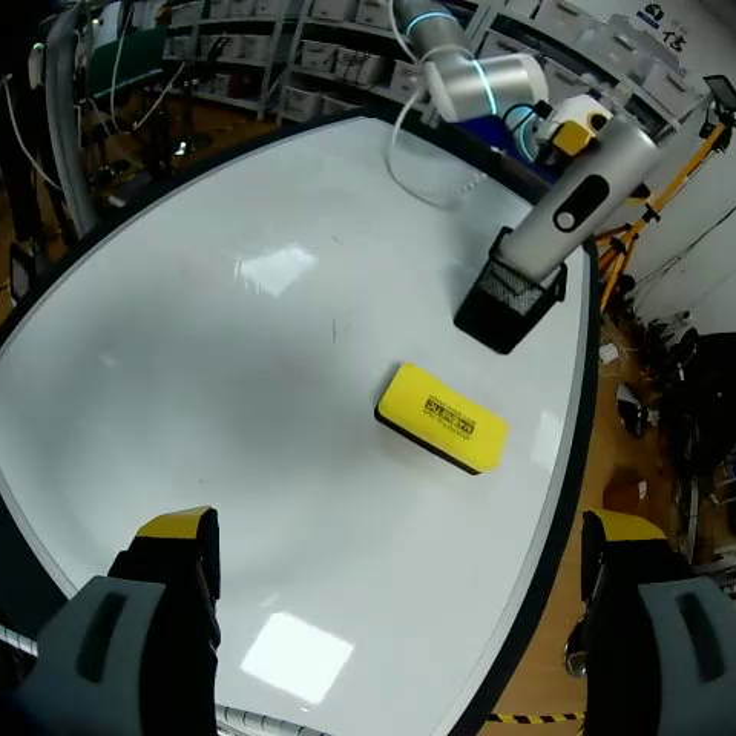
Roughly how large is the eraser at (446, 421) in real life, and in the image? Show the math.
Physical size ≈ 11.9 cm
Opposite edges: (385, 385), (502, 455)
Size in the image = √((502 - 385)² + (455 - 385)²) = 136 px
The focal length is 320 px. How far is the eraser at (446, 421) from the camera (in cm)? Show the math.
Distance = focal length · physical size / size in the image = 320 · 11.9 / 136 = 28.0 cm
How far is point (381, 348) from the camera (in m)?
0.295
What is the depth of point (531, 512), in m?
0.269
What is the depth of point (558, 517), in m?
0.276
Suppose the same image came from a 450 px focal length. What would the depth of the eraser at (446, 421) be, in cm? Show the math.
Distance = focal length · physical size / size in the image = 450 · 11.9 / 136 = 39.4 cm
